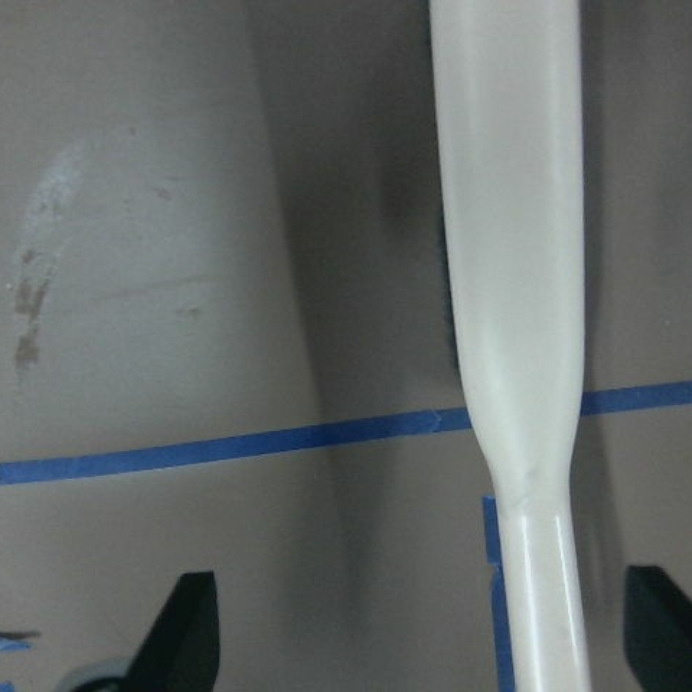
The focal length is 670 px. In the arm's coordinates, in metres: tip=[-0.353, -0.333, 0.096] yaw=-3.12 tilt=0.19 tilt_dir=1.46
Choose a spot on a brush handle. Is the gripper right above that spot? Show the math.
Brush handle: pixel (506, 54)
Where the gripper would land: (403, 409)
Error right in the picture ≈ 0.026 m
Error up in the picture ≈ 0.123 m
Picture right, in the arm's axes = (cos(yaw), sin(yaw)) = (cos(-3.12), sin(-3.12)) = (-1.000, -0.022)
Picture up, in the arm's axes = (-sin(yaw), cos(yaw)) = (0.022, -1.000)
Move = error right · picture right + error up · picture up = 0.026 · (-1.000, -0.022) + 0.123 · (0.022, -1.000) = (-0.023, -0.124) m
Goal = tip + move = (-0.353, -0.333) + (-0.023, -0.124) = (-0.376, -0.457) m
Distance to move = √((-0.023)² + (-0.124)²) = 0.126 m
Lined up (within 0.02 m)? 0.126 ≥ 0.02, so no
